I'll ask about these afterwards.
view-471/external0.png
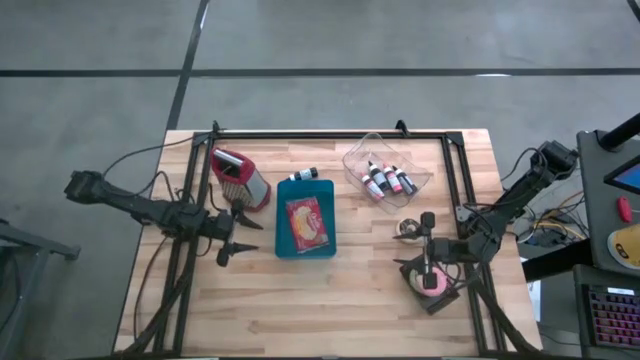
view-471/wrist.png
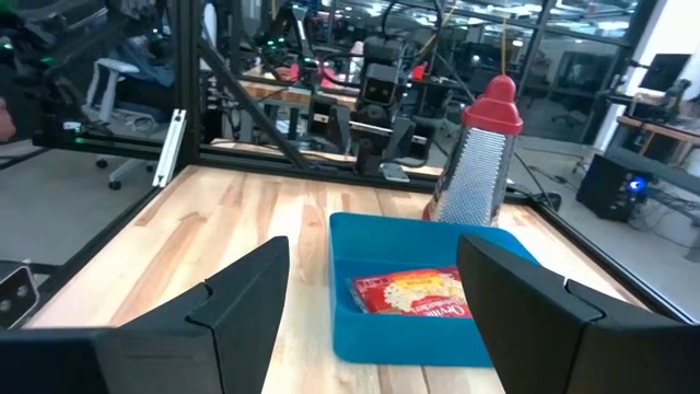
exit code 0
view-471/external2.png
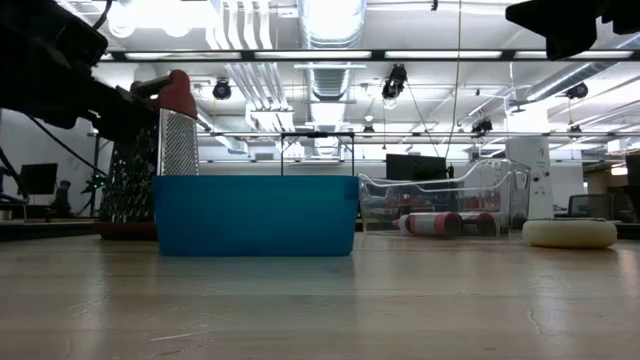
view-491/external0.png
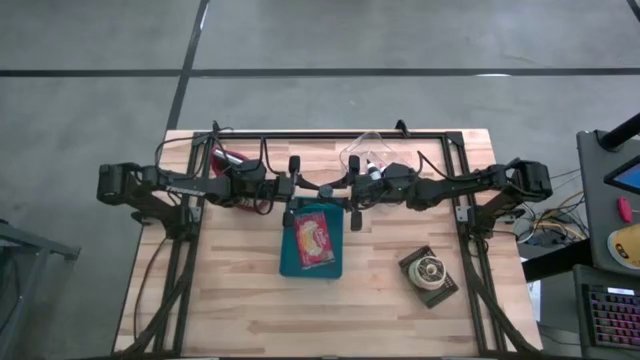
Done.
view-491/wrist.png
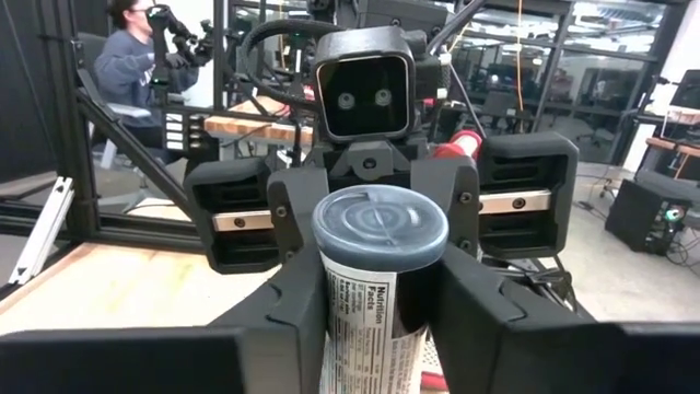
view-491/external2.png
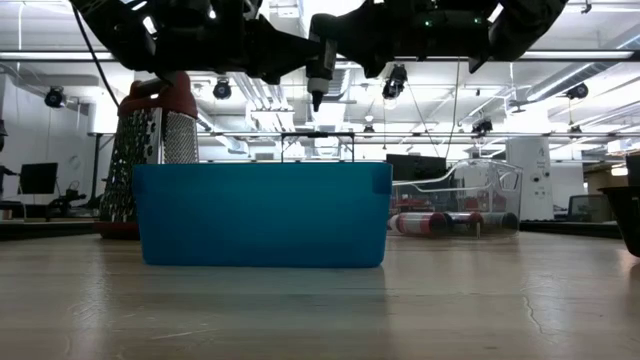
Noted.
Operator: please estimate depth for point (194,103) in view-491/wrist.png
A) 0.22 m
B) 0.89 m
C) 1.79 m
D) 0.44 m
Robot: C
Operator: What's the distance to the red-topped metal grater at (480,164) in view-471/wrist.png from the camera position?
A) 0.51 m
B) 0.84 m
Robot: A
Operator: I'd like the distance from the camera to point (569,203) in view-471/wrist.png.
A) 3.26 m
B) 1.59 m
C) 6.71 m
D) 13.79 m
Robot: A
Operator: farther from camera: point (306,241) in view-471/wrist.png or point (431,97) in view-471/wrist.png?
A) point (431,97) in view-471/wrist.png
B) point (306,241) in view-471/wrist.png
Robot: A
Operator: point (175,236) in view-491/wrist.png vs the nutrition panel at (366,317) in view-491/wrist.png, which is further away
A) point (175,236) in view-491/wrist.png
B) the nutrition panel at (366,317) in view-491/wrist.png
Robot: A
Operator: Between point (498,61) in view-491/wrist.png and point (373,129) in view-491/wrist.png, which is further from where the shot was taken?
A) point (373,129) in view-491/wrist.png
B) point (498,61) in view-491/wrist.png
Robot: B
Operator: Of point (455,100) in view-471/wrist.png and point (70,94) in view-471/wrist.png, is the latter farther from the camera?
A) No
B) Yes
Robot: A
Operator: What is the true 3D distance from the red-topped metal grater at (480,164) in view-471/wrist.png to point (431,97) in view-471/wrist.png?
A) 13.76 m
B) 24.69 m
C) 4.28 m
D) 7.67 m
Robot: C
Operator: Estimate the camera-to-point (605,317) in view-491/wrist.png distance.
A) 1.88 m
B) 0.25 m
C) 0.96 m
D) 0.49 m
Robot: A
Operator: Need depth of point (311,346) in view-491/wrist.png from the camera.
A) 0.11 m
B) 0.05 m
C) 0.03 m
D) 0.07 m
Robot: D
